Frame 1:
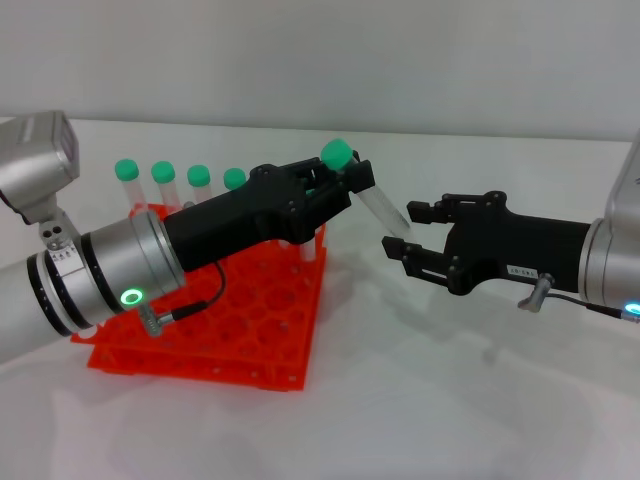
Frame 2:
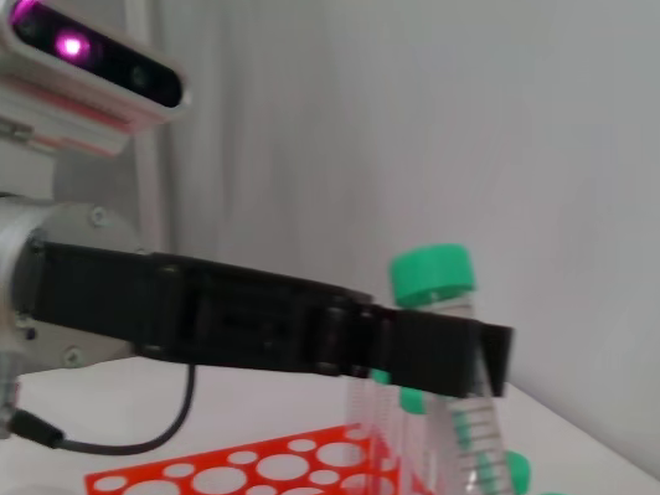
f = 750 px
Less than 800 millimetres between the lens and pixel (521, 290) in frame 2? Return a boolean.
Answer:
True
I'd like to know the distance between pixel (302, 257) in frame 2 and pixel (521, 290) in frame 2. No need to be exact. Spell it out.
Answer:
Four hundred seven millimetres
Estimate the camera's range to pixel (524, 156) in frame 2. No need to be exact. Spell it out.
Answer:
Six hundred eleven millimetres
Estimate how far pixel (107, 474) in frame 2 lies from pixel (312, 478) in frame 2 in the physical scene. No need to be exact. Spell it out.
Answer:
One hundred eleven millimetres
